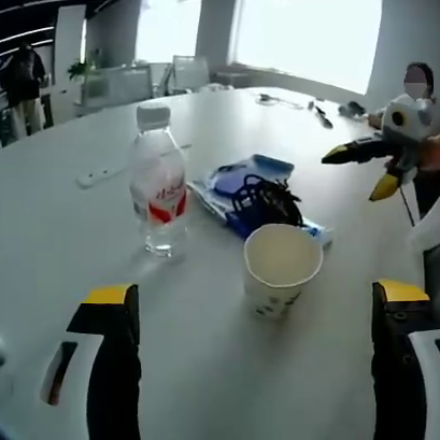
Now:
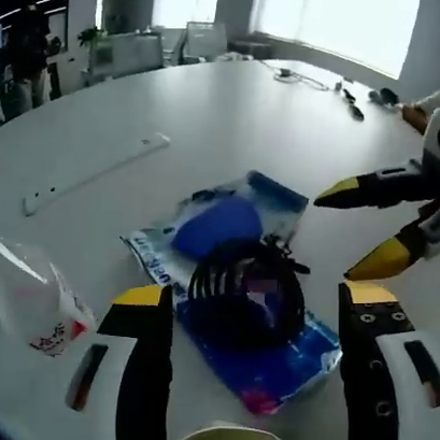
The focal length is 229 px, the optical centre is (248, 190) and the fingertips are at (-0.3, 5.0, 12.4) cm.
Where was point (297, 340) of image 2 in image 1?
[303, 227]
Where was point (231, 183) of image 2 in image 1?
[242, 161]
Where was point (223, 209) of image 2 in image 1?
[240, 173]
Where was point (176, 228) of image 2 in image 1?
[214, 182]
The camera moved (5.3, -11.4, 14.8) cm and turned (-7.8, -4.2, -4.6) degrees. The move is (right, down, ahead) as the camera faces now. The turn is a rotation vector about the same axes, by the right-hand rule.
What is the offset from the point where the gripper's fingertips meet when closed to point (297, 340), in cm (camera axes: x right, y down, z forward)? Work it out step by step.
Match in image 1: (303, 227)
Lens distortion: too large to triangulate
Depth by eye ≈ 16.9 cm
Right of the camera ≈ 4.3 cm
Down from the camera ≈ 13.4 cm
Offset = (right, down, depth) - fingertips = (4.3, 13.4, 16.9) - (-0.3, 5.0, 12.4) = (4.6, 8.4, 4.5) cm
Between the fingers? no
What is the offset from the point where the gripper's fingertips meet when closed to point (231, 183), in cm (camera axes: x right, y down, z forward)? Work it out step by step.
Match in image 1: (242, 161)
Lens distortion: small
Without the rotation = (242, 161) rotated by (7.8, 4.2, 4.6) degrees = (263, 129)
Shift in y = 129 - 183 = -54 px
Pixels from centre = 129 - 190 = -61 px
Depth = (focal length * move down - pixels from centre * move ahead) / shift = (229 * (-11.4) - (-61) * 14.8) / (-54) = (-2610.6 - (-902.8)) / (-54) = -1707.8 / (-54) = 31.6 cm
Right of the camera = (x - centre x) * depth / focal length = (231 - 248) * 31.6 / 229 = -2.3 cm
Down from the camera = (y - centre y) * depth / focal length = (183 - 190) * 31.6 / 229 = -1.0 cm
Offset = (right, down, depth) - fingertips = (-2.3, -1.0, 31.6) - (-0.3, 5.0, 12.4) = (-2.0, -6.0, 19.2) cm
Between the fingers? no
